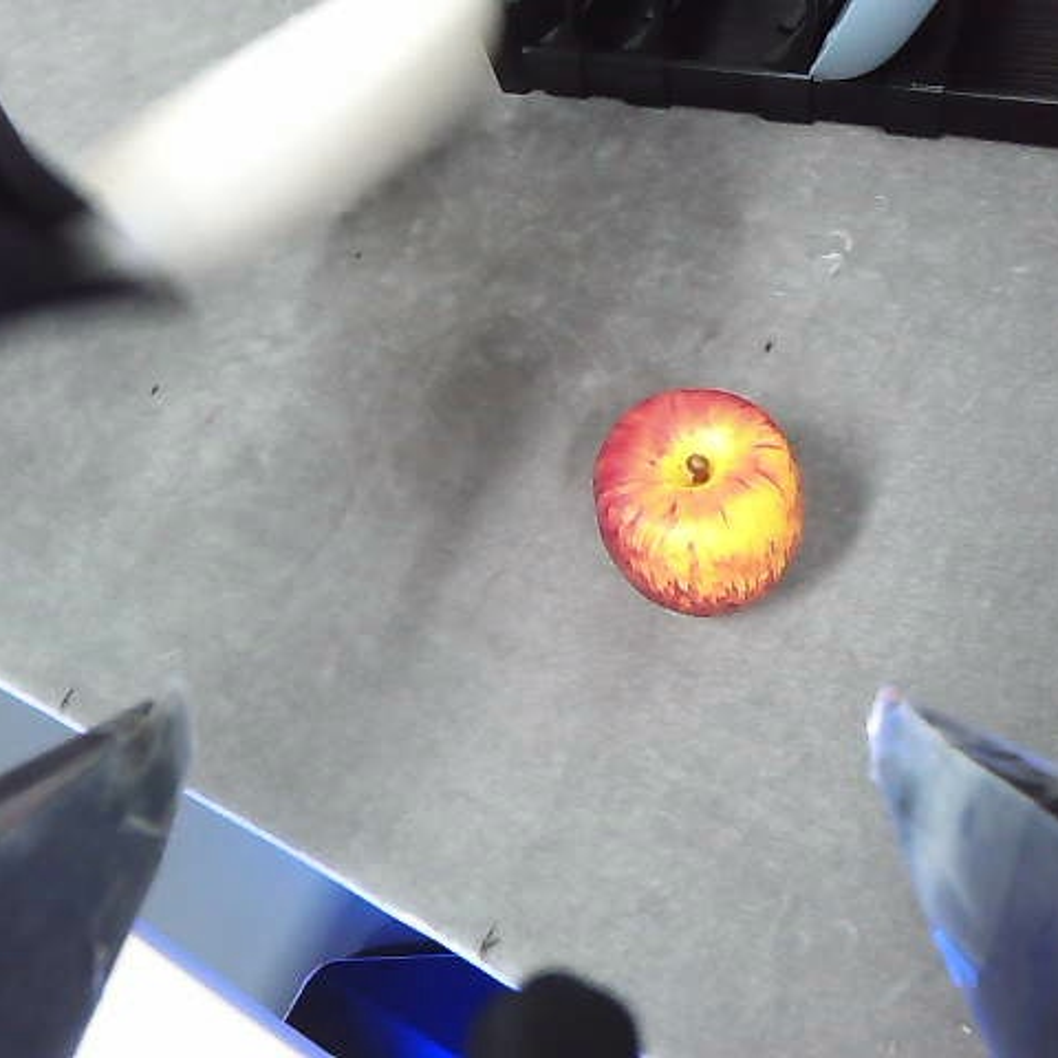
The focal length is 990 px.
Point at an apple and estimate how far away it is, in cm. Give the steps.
Position in the image: (695, 483)
Endpoints: (685, 391), (713, 614)
Apparent span = sqrt((713 - 685)^2 + (614 - 391)^2) = 225 px
Physical span: about 7.5 cm
Distance = focal length * physical span / apparent span = 990 * 7.5 / 225 = 33.0 cm
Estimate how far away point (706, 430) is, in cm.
32.2
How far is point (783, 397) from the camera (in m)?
0.391
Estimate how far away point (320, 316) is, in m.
0.487
